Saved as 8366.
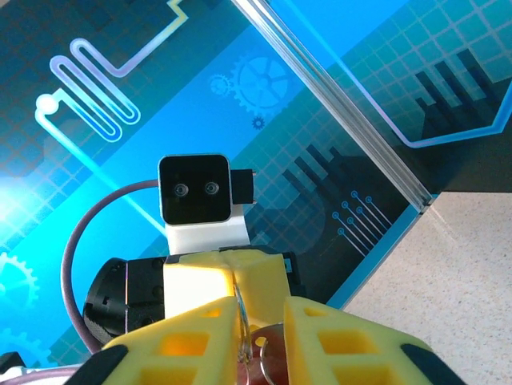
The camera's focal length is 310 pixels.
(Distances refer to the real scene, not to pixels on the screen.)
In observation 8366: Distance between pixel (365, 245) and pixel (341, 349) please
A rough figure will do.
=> Roughly 31 inches
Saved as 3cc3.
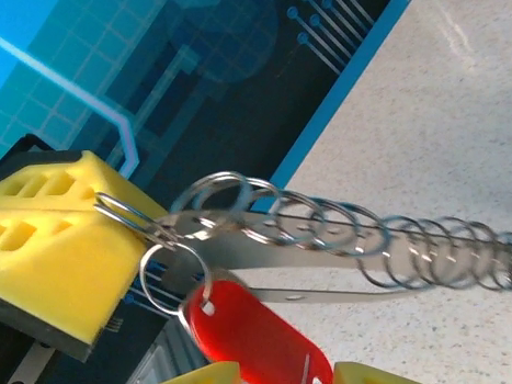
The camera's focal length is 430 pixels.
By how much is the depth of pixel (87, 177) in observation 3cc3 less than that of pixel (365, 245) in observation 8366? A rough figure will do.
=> 27 inches
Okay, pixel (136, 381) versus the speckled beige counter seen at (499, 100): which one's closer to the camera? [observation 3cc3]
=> The speckled beige counter seen at (499, 100)
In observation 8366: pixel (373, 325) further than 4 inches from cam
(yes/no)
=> No
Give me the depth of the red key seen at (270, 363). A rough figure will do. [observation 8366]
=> Roughly 4 inches
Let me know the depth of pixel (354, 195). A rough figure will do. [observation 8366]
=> Roughly 31 inches
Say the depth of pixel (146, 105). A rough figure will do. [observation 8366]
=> Roughly 27 inches
